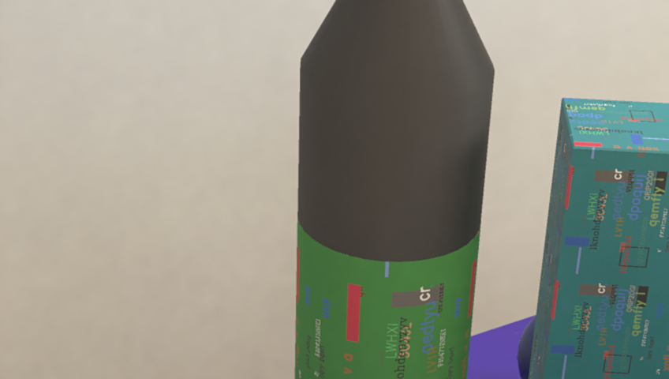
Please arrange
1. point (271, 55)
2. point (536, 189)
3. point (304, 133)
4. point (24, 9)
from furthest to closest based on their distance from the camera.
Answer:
point (536, 189)
point (271, 55)
point (24, 9)
point (304, 133)

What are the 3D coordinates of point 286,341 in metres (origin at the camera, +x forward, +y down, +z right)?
(1.053, 0.125, -0.039)

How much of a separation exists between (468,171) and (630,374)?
126 mm

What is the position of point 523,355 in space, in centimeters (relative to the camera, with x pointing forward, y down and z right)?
(71.2, 9.3, 10.5)

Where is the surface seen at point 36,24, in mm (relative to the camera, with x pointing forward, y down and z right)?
(825, -107, -193)

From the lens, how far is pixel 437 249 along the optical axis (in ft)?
1.89

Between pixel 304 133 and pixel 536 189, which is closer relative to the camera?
pixel 304 133

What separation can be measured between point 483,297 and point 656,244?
1.951 ft

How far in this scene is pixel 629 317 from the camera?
1.913ft

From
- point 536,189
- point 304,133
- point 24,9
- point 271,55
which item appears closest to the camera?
point 304,133

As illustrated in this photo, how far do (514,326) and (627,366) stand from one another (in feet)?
0.71

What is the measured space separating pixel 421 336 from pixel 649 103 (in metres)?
0.15

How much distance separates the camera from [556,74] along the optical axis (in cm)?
108.7

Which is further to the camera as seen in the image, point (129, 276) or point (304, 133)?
point (129, 276)

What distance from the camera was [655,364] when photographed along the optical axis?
1.949 feet

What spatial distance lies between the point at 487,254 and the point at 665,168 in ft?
1.94

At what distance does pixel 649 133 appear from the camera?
56.2 centimetres

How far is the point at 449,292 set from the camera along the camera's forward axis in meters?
0.59

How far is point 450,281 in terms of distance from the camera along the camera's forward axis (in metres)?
0.59

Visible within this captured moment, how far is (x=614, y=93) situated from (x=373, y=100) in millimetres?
639

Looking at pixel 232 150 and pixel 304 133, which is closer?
pixel 304 133

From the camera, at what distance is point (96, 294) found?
0.94 meters

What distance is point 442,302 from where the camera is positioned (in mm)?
593
